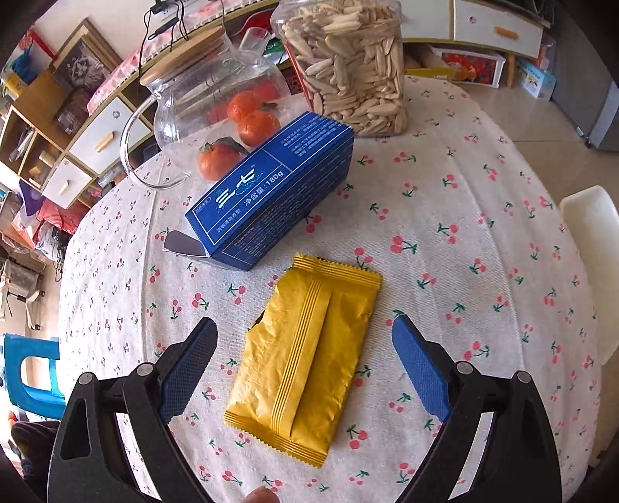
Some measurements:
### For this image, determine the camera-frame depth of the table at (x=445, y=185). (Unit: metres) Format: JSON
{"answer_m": 0.153}

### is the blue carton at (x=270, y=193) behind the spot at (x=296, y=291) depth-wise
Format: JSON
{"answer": false}

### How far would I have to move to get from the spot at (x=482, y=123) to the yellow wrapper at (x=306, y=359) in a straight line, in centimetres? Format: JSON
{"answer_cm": 27.0}

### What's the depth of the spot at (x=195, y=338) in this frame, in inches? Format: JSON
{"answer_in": 3.5}

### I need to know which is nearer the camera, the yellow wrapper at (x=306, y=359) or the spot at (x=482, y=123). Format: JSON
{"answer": "yellow wrapper at (x=306, y=359)"}

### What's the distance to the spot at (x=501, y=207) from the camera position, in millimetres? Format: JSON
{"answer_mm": 134}

